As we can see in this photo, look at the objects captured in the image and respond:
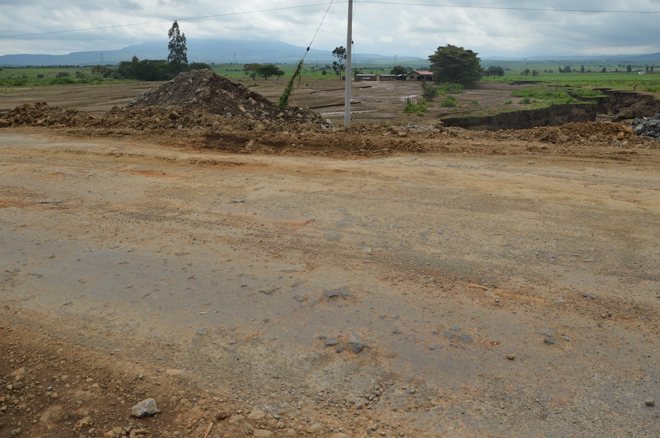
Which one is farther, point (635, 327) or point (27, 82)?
point (27, 82)

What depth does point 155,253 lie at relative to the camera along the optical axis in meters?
5.97

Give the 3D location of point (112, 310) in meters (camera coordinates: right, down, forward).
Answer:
(-2.08, 0.88, 4.79)

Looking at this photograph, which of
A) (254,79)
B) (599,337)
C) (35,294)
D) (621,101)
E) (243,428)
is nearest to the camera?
(243,428)

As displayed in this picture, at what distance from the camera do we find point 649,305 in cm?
466

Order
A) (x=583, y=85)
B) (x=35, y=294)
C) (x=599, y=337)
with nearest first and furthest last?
(x=599, y=337), (x=35, y=294), (x=583, y=85)

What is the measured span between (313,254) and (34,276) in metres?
3.08

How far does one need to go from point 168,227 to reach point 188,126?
7594mm

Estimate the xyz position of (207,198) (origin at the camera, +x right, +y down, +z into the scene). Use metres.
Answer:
(-1.96, -0.33, 7.99)

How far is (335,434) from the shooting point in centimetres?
332

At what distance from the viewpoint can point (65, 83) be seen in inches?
2411

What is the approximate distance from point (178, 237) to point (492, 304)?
12.8 feet

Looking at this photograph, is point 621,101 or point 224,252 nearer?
point 224,252

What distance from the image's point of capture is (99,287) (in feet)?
17.1

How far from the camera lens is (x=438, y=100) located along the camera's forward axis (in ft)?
124

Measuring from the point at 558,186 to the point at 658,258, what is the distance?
286cm

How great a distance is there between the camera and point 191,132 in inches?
510

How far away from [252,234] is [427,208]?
258 cm

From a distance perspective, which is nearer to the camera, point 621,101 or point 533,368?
point 533,368

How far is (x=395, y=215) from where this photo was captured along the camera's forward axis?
705 cm

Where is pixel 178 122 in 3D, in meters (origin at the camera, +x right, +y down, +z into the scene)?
(-4.22, -2.69, 13.95)

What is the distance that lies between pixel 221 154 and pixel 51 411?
324 inches

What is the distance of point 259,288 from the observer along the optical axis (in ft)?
16.7
